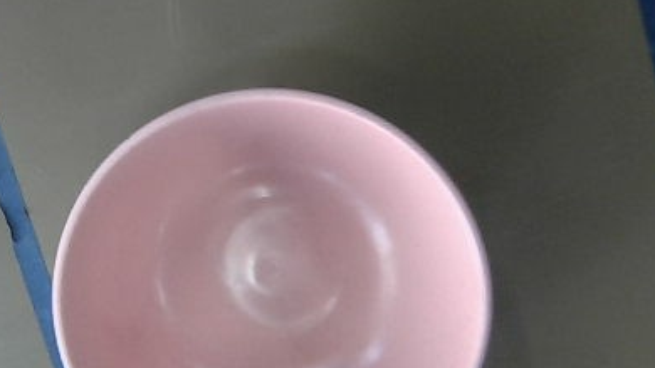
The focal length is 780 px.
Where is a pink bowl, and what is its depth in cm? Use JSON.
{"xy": [267, 256], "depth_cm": 28.2}
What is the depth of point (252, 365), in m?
0.286
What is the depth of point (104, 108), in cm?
28.7
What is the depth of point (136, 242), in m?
0.265
